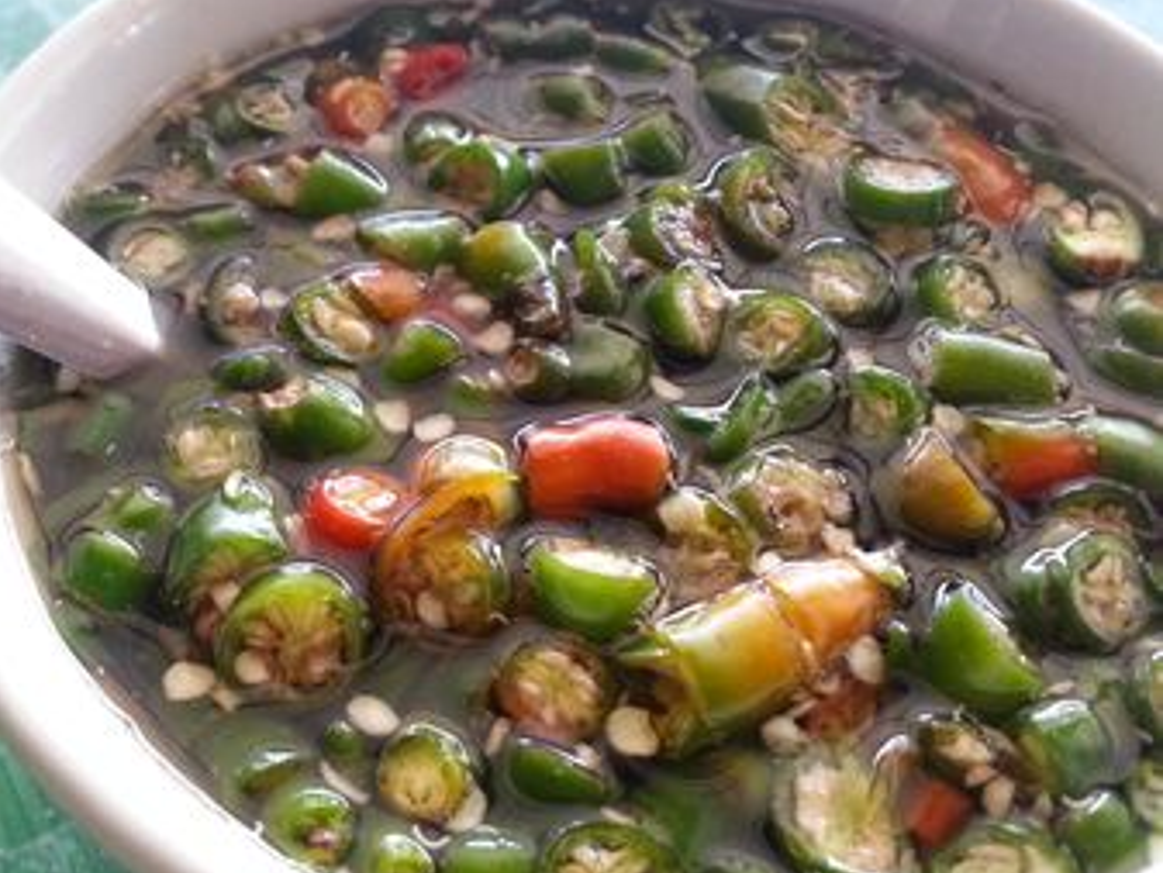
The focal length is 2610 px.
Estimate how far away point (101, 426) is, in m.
0.247
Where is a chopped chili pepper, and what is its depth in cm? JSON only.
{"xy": [595, 467], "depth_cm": 23.8}
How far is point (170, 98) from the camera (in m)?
0.272
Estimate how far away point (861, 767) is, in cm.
22.3
